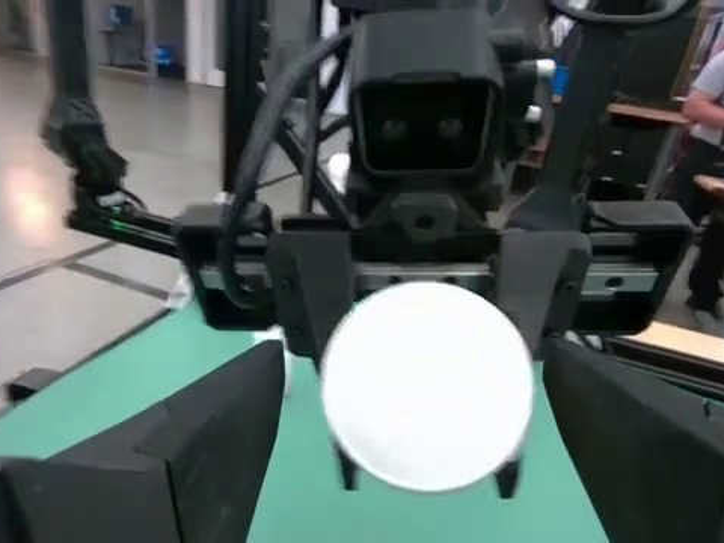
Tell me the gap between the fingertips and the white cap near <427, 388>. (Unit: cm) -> 1.3 centimetres.
